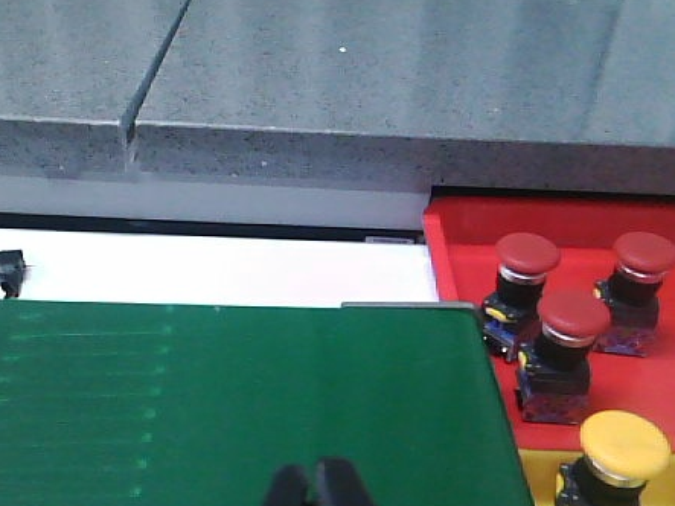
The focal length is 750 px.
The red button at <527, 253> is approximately 3.6 cm in width.
